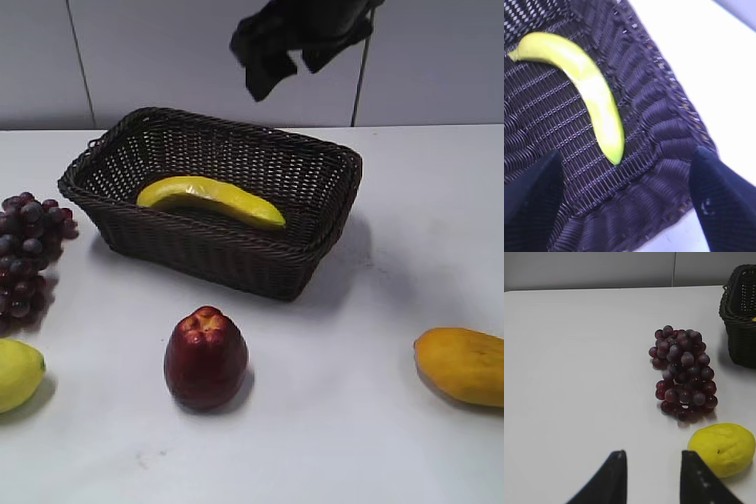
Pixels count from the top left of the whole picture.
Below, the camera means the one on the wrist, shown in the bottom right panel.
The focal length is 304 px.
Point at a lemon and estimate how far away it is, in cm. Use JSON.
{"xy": [722, 449], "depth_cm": 31.7}
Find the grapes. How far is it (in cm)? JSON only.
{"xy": [684, 379], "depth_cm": 40.0}
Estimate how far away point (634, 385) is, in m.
0.454
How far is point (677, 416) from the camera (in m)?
0.403
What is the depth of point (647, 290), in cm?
64.1
